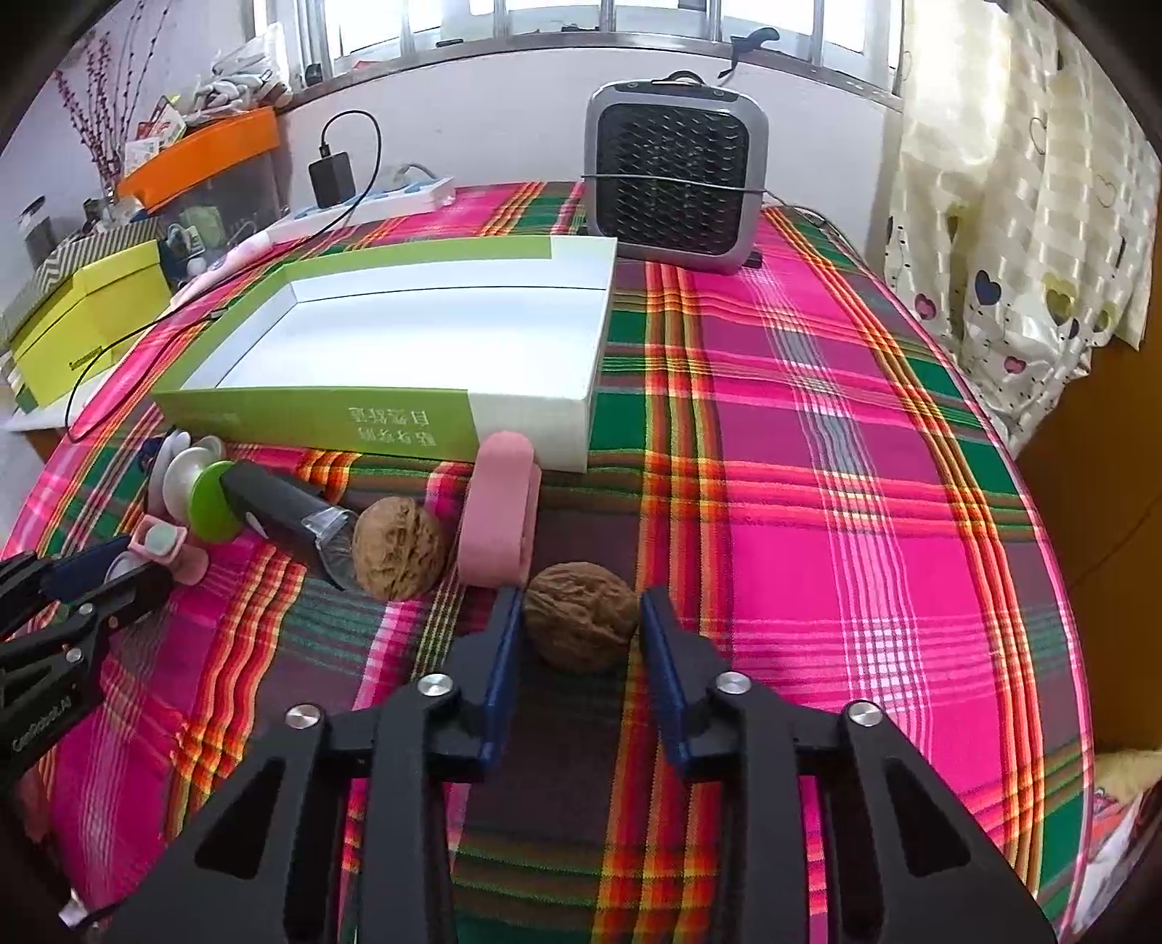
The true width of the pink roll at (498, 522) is 2.1 cm.
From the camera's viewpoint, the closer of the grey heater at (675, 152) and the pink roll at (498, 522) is the pink roll.
